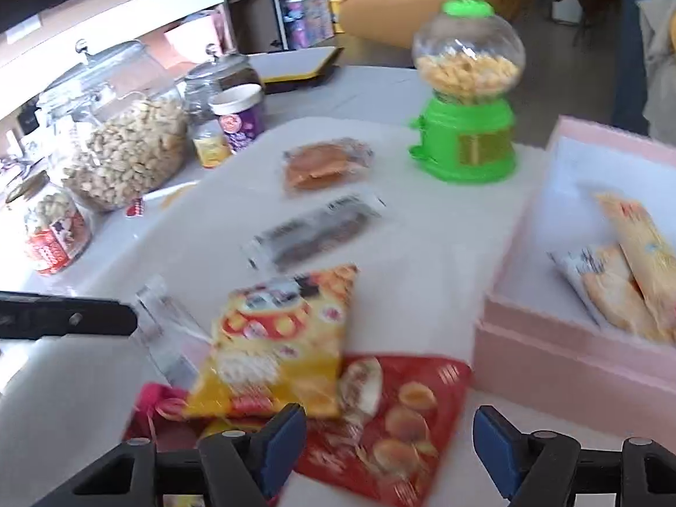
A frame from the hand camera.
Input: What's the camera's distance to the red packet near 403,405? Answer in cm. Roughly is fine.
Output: Approx. 20 centimetres
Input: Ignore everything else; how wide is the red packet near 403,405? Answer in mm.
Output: Approx. 52 millimetres
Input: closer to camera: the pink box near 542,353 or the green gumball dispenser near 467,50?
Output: The pink box
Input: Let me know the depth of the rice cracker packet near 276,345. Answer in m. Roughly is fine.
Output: Approx. 0.21 metres
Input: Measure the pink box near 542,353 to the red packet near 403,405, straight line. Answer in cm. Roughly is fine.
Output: Approx. 7 centimetres
